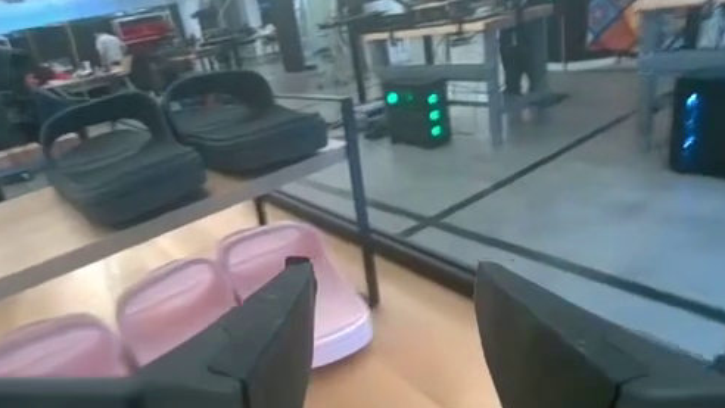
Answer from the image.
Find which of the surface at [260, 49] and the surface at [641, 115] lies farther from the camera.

My answer is the surface at [260, 49].

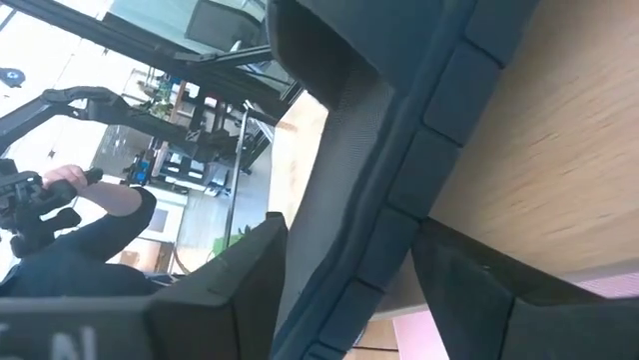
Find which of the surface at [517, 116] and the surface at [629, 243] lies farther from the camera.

My answer is the surface at [517, 116].

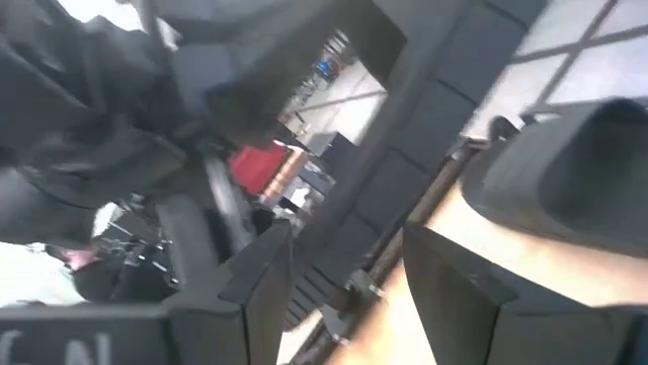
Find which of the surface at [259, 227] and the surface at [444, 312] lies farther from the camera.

My answer is the surface at [259, 227].

